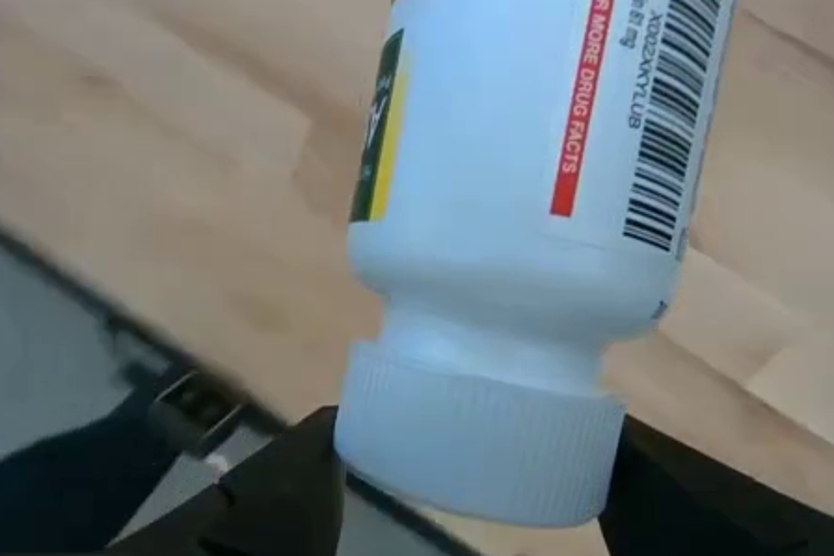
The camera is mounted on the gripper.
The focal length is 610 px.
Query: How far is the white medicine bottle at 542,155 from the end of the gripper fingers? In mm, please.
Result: 51 mm.
